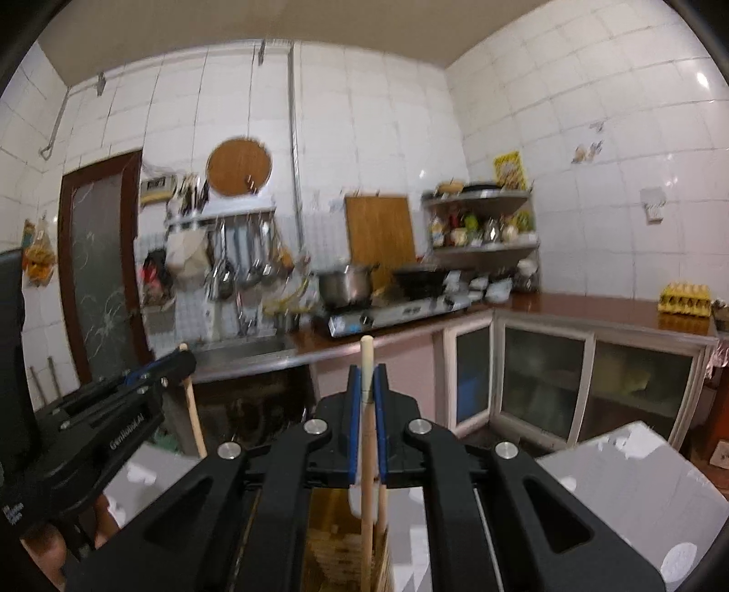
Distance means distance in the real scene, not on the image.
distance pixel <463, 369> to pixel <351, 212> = 1.05 m.
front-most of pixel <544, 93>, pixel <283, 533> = Pixel <283, 533>.
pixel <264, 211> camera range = 1.33 m.
